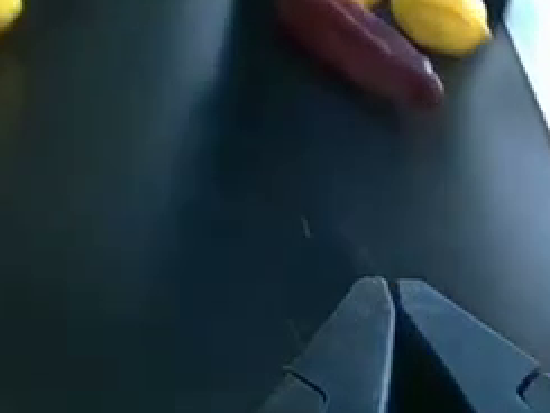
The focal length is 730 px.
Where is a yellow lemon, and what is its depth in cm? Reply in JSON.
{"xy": [436, 3], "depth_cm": 48.9}
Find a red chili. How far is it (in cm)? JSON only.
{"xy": [342, 34], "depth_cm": 43.7}
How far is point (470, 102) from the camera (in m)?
0.47
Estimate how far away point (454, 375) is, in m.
0.07
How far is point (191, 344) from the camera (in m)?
0.27
